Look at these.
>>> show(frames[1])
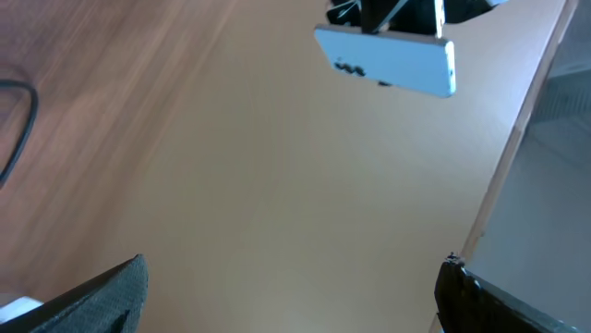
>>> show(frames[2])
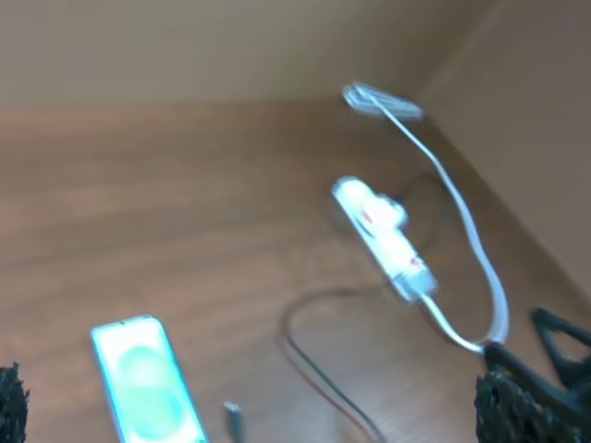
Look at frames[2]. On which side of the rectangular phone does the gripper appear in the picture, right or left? right
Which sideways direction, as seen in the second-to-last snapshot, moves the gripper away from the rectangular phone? left
